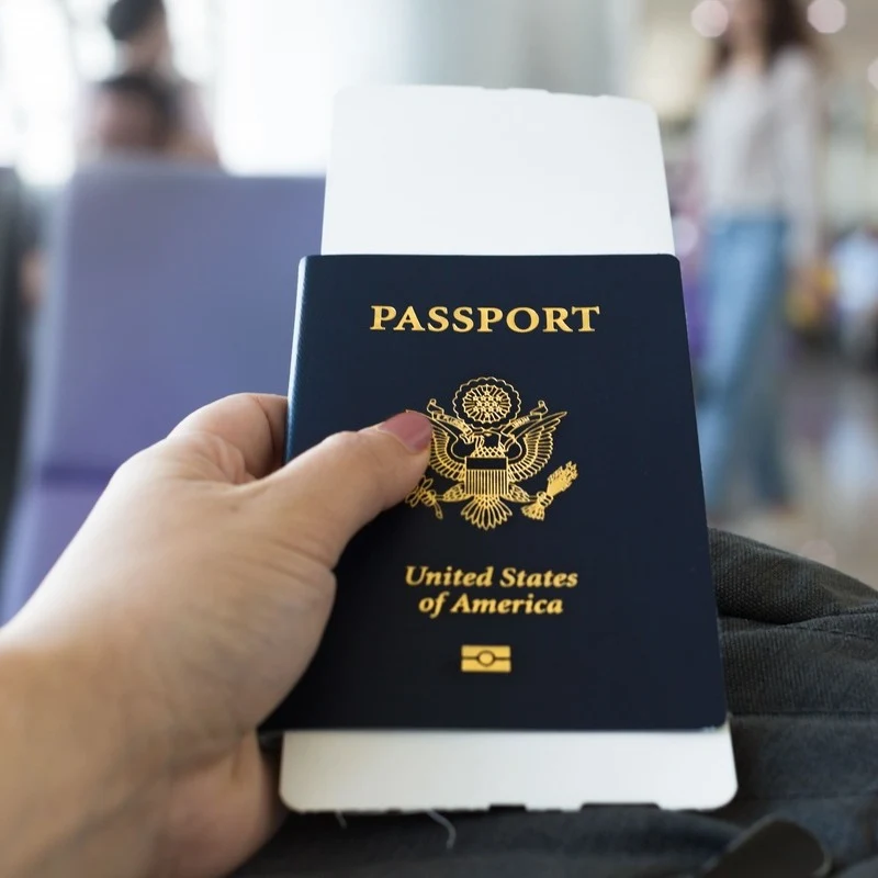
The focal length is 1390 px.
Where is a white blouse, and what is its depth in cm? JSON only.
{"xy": [766, 146], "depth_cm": 433.8}
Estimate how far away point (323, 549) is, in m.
1.69
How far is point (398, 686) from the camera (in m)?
1.70
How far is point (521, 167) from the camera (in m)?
1.91
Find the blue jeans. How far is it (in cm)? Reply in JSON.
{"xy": [744, 359], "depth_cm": 408.7}
